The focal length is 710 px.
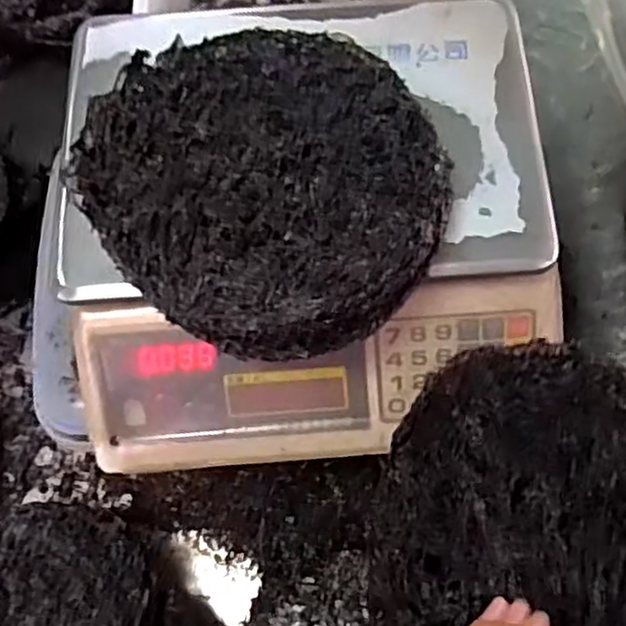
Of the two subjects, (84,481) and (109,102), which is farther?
(84,481)

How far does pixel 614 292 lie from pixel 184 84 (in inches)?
14.29

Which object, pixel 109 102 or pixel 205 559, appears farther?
pixel 205 559

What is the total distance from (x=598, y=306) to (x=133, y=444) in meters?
0.378

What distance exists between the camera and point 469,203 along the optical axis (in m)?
0.467

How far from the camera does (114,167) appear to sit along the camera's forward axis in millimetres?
444

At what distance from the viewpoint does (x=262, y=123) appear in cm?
45.3

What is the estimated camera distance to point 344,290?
0.398 m

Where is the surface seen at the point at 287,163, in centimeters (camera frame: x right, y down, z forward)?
(-1.4, -8.8, 43.7)

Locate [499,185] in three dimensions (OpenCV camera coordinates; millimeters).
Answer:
(124, -84, 472)

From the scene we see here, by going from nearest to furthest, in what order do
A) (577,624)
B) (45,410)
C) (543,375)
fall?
(577,624) < (543,375) < (45,410)

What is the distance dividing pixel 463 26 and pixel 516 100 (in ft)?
0.248

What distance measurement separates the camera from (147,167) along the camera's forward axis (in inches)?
17.47

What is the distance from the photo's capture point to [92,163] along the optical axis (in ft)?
1.458

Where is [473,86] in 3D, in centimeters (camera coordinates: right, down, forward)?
(11.3, -15.7, 50.7)

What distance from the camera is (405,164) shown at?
16.80 inches

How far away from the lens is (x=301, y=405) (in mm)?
497

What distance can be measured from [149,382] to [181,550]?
0.783ft

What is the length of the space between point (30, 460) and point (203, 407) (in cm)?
29.6

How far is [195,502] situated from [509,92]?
446 millimetres

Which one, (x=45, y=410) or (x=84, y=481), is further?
(x=84, y=481)

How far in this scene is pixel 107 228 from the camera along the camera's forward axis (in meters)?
0.426

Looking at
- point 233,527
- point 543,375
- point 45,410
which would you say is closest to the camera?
point 543,375
